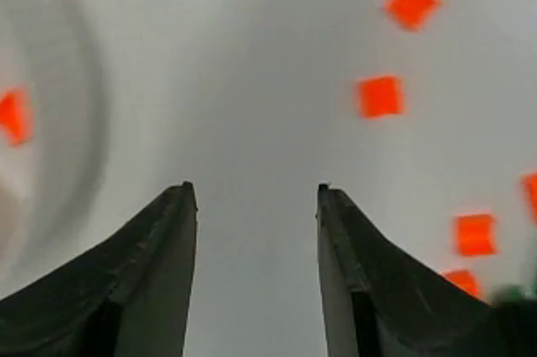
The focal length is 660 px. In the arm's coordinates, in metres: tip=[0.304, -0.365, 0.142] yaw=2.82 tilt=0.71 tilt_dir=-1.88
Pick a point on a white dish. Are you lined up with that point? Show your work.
White dish: at (67, 79)
Going straight down, the gripper lands at: (270, 116)
Gap right in the image ≈ -0.068 m
Gap up in the image ≈ 0.022 m
Image right, in the arm's axes = (cos(yaw), sin(yaw)) = (cos(2.82), sin(2.82)) = (-0.949, 0.316)
Image up, in the arm's axes = (-sin(yaw), cos(yaw)) = (-0.316, -0.949)
Move = gap right * image right + gap up * image up = -0.068 * (-0.949, 0.316) + 0.022 * (-0.316, -0.949) = (0.058, -0.042) m
Goal = tip + move = (0.304, -0.365) + (0.058, -0.042) = (0.362, -0.407) m
Length of the move = sqrt(0.058^2 + (-0.042)^2) = 0.072 m
Lined up (within 0.02 m)? 0.072 >= 0.02, so no
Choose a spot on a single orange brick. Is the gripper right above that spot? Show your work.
Single orange brick: at (5, 116)
Going straight down, the gripper lands at: (270, 116)
Gap right in the image ≈ -0.099 m
Gap up in the image ≈ 0.006 m
Image right, in the arm's axes = (cos(yaw), sin(yaw)) = (cos(2.82), sin(2.82)) = (-0.949, 0.316)
Image up, in the arm's axes = (-sin(yaw), cos(yaw)) = (-0.316, -0.949)
Move = gap right * image right + gap up * image up = -0.099 * (-0.949, 0.316) + 0.006 * (-0.316, -0.949) = (0.092, -0.037) m
Goal = tip + move = (0.304, -0.365) + (0.092, -0.037) = (0.396, -0.402) m
Length of the move = sqrt(0.092^2 + (-0.037)^2) = 0.099 m
Lined up (within 0.02 m)? 0.099 >= 0.02, so no
